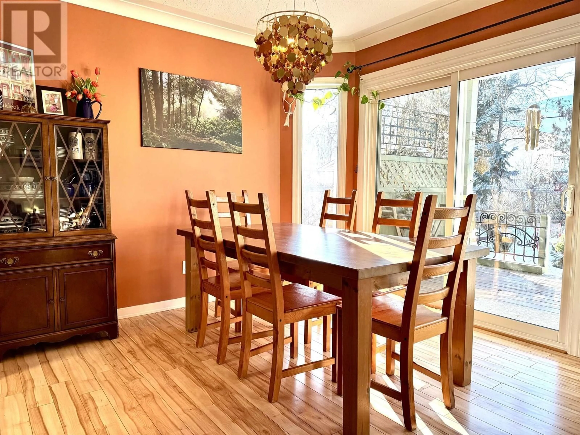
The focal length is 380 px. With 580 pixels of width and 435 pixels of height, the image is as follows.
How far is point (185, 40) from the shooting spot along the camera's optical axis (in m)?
3.58

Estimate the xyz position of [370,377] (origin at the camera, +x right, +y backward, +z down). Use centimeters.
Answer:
(37, -174, 73)

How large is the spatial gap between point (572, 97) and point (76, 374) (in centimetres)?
376

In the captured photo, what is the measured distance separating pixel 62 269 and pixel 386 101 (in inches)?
131

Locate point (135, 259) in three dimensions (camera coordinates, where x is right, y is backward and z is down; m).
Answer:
(-1.38, -3.40, 0.38)

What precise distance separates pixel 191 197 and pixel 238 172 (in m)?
1.02

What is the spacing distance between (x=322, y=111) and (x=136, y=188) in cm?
216

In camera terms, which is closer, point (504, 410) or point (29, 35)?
point (504, 410)

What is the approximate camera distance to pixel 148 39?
133 inches

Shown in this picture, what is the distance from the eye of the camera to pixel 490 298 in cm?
313

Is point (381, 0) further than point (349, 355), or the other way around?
point (381, 0)

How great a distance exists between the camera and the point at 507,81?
2984 millimetres

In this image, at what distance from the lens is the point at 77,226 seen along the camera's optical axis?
9.27ft

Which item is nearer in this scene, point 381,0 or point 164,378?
point 164,378

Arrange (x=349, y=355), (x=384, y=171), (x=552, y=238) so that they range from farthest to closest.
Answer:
(x=384, y=171) > (x=552, y=238) > (x=349, y=355)

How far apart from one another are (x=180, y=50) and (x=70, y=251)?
2063 millimetres

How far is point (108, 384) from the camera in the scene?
7.32 ft

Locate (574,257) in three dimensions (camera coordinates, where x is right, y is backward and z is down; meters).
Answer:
(1.98, -2.64, 0.28)

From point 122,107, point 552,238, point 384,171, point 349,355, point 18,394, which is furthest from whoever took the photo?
point 384,171

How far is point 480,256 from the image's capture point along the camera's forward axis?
2078 mm

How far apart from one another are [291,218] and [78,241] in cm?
223

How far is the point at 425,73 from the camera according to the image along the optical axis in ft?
11.5

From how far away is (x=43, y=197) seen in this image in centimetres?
268
